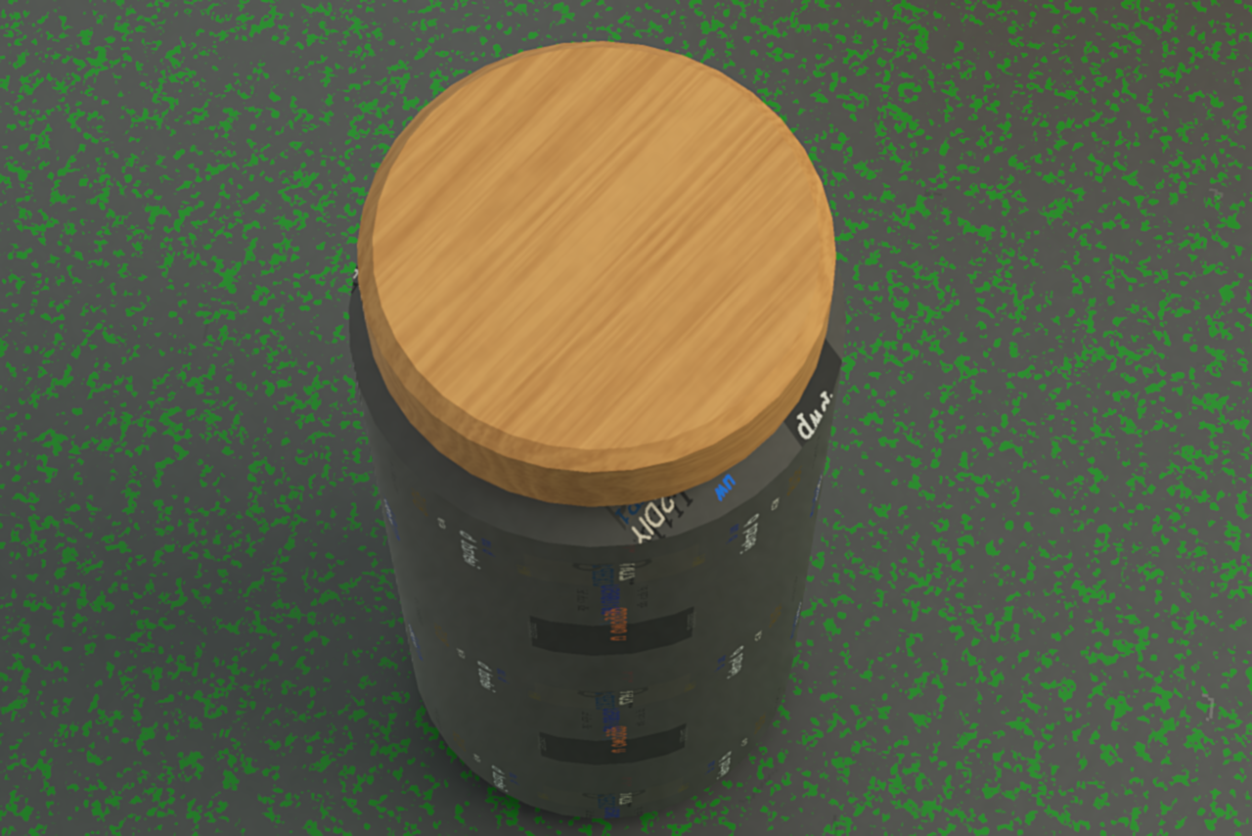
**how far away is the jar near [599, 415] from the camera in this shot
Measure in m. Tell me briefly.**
0.352 meters or so.

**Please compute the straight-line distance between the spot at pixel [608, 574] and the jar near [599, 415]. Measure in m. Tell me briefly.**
Around 0.031 meters, point to point.

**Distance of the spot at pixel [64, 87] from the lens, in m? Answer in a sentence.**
I'd say 0.538 meters.

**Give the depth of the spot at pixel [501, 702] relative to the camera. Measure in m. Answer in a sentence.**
Its depth is about 0.436 meters.

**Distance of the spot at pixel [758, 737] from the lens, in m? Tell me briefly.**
Close to 0.482 meters.

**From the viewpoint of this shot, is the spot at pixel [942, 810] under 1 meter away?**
yes

